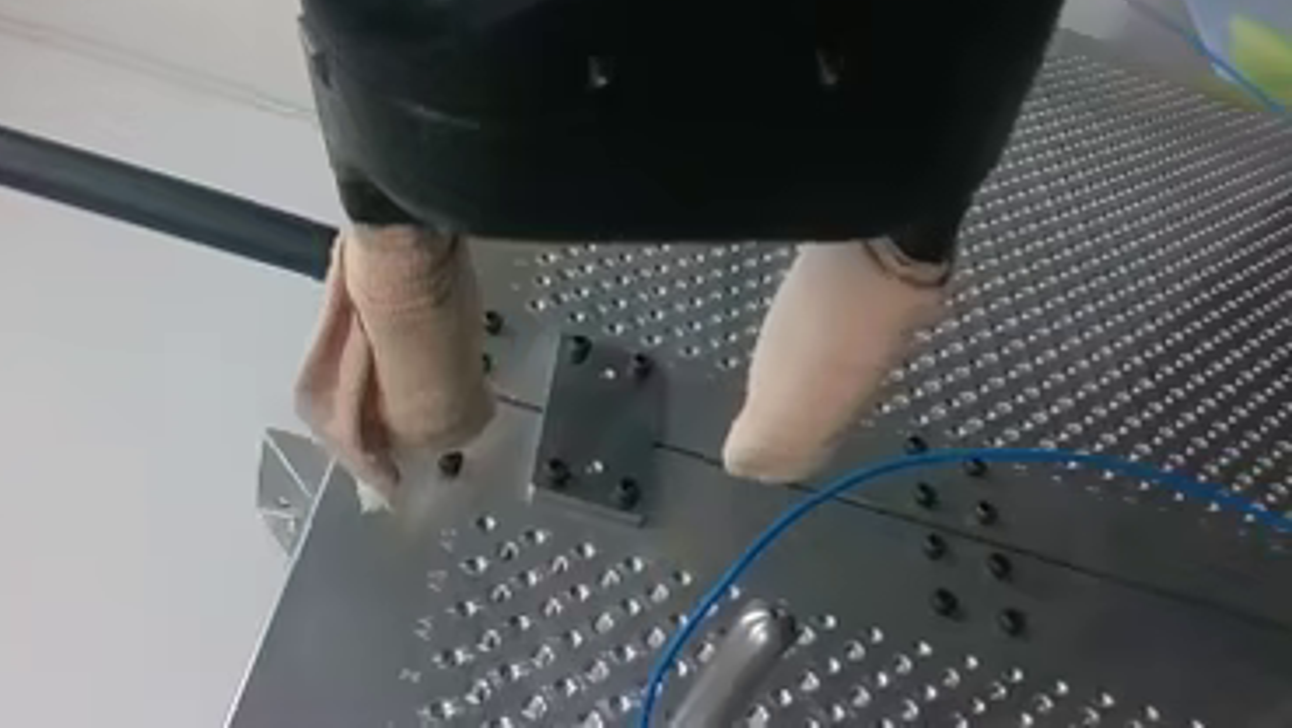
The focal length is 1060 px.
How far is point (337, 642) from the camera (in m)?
0.359
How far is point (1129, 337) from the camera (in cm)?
64.5
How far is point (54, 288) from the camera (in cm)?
135.2
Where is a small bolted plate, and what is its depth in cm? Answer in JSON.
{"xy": [600, 442], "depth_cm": 45.3}
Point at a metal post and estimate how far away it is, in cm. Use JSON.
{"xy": [737, 659], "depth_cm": 21.7}
